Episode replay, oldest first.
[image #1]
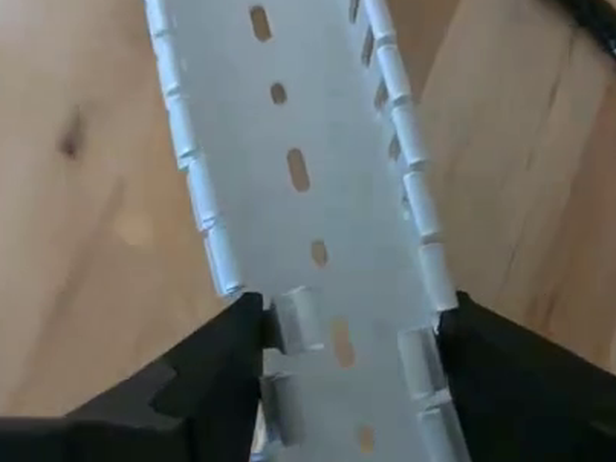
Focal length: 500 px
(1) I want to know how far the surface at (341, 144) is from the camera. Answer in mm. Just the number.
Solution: 123
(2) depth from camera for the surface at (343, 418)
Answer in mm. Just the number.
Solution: 107
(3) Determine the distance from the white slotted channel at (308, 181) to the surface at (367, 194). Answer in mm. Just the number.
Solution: 15
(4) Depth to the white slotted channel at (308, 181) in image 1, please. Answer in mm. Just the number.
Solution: 121
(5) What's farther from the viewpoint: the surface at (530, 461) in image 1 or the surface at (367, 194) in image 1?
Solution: surface at (367, 194) in image 1
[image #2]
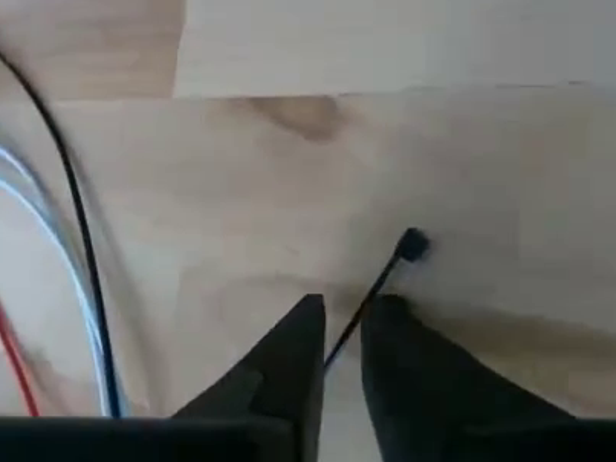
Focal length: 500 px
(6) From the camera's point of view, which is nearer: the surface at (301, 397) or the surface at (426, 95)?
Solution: surface at (301, 397)
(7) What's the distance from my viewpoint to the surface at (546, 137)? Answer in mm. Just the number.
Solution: 83
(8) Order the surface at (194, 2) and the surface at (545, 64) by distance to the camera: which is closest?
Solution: surface at (545, 64)
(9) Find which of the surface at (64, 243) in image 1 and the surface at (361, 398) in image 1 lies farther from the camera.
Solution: surface at (64, 243) in image 1
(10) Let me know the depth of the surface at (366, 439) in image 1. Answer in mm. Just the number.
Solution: 107
